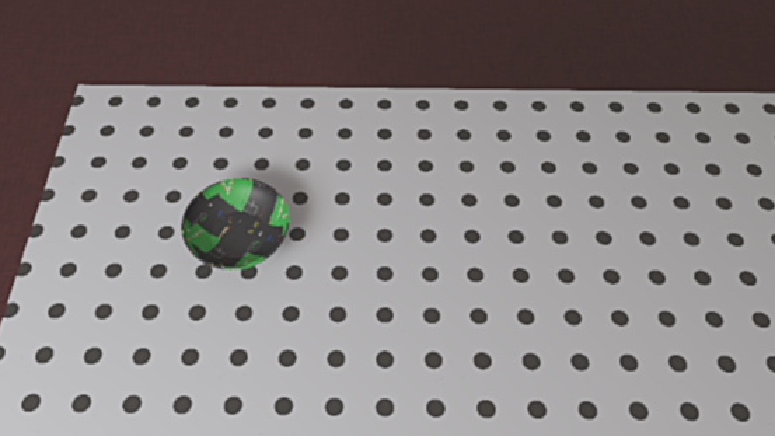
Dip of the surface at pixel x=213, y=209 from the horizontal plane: 34 deg
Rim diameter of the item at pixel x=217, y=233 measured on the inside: 8.8 centimetres
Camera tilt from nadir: 33 deg
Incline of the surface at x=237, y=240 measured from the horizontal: 0 deg
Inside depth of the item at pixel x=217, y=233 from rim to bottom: 2.0 centimetres
